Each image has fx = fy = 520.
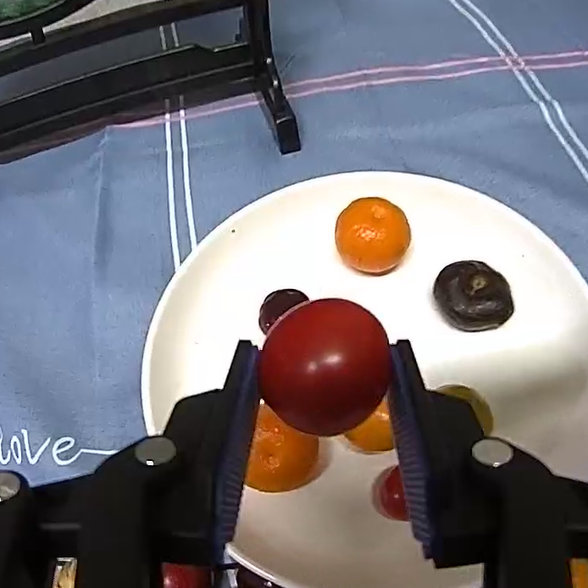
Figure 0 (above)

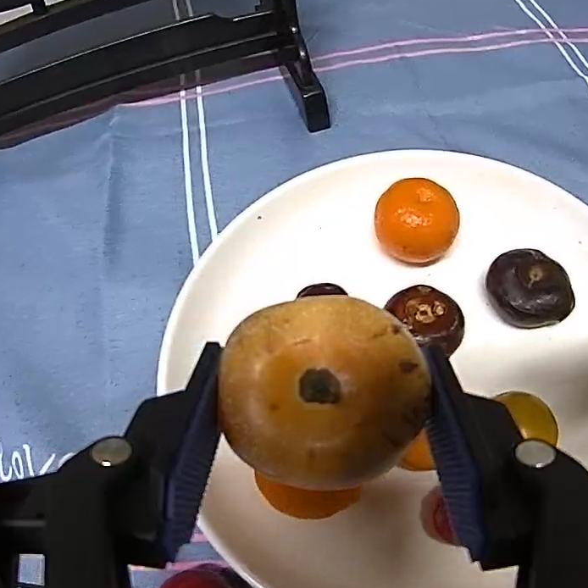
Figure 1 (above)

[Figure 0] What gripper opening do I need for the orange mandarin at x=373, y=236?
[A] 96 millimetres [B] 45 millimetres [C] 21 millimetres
B
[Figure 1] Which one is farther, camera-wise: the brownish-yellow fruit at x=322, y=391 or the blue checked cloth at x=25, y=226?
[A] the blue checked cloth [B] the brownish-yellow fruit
A
